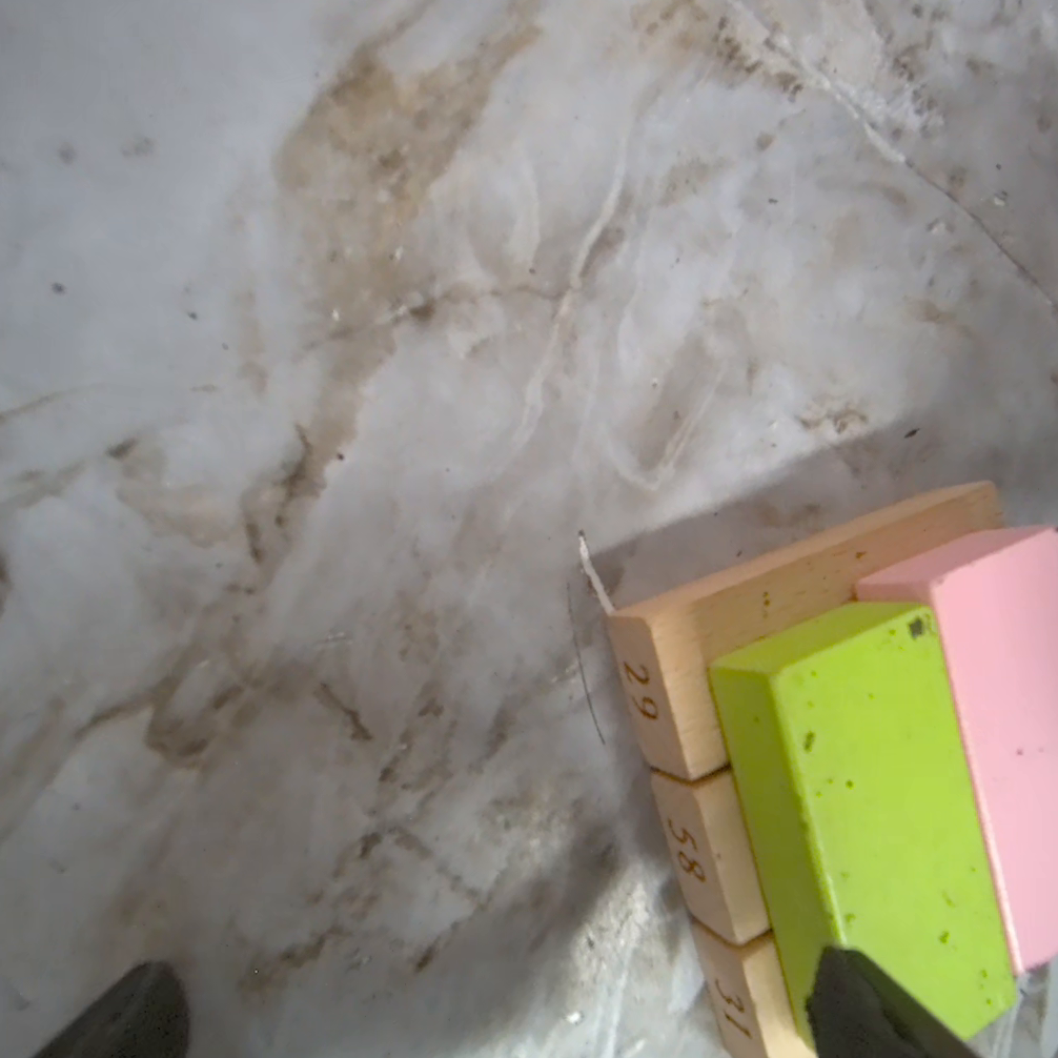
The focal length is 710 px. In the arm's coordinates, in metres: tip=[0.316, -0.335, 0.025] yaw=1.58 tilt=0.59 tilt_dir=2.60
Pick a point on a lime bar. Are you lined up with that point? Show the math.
Lime bar: at (867, 810)
Going straight down, the gripper lands at: (454, 953)
Gap right in the picture ~ 0.051 m
Gap up in the picture ~ 0.024 m
Picture right, in the arm's axes = (cos(yaw), sin(yaw)) = (cos(1.58), sin(1.58)) = (-0.009, 1.000)
Picture up, in the arm's axes = (-sin(yaw), cos(yaw)) = (-1.000, -0.009)
Move = gap right * picture right + gap up * picture up = 0.051 * (-0.009, 1.000) + 0.024 * (-1.000, -0.009) = (-0.024, 0.051) m
Target = tip + move = (0.316, -0.335) + (-0.024, 0.051) = (0.292, -0.284) m
Length of the move = sqrt((-0.024)**2 + 0.051**2) = 0.056 m
Lined up (within 0.02 m)? 0.056 >= 0.02, so no
